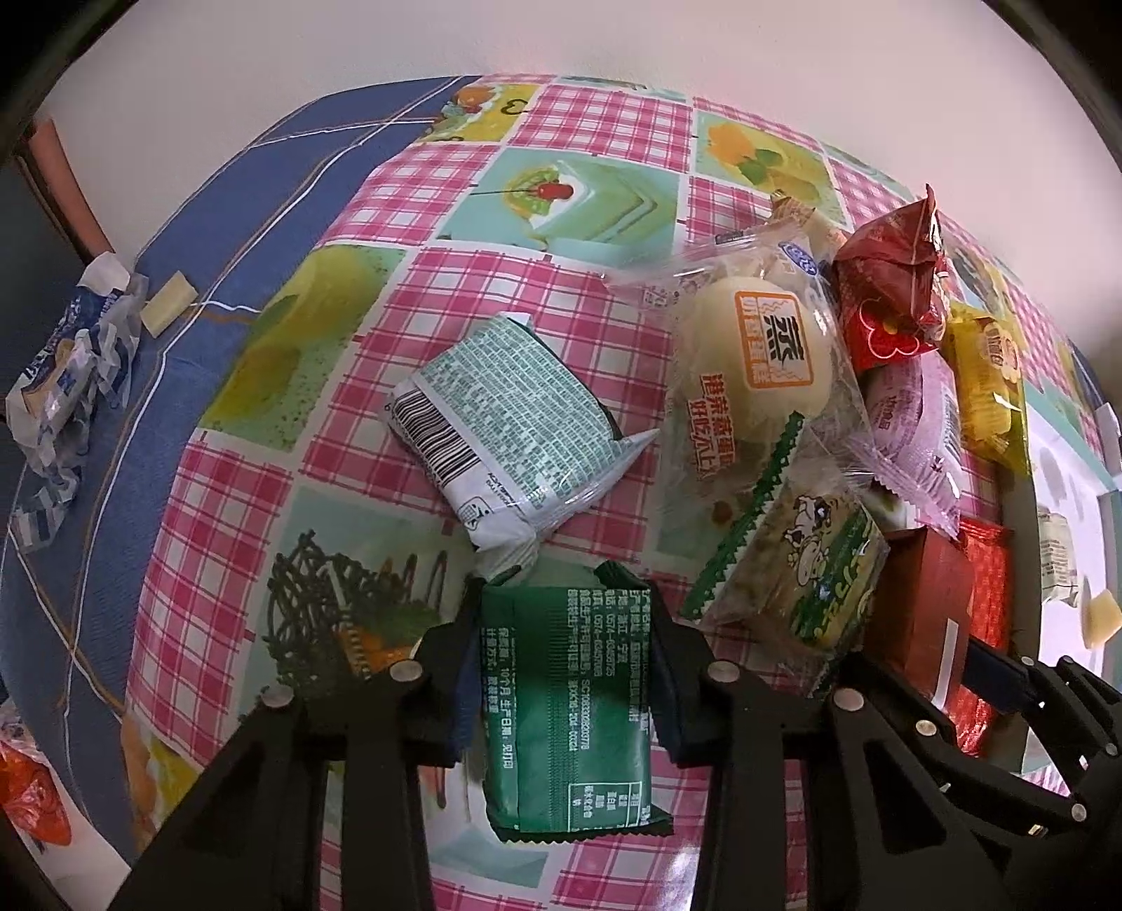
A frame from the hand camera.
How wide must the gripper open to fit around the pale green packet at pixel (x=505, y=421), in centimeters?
5.2 cm
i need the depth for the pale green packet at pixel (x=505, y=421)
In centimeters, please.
11.9 cm
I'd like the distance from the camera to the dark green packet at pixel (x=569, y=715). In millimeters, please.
89 mm
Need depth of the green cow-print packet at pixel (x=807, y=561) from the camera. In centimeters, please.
10.0 cm
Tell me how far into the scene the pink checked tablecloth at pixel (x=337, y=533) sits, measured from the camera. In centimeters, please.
13.2 cm
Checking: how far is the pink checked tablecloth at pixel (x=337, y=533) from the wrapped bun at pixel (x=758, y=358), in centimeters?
14.4 cm
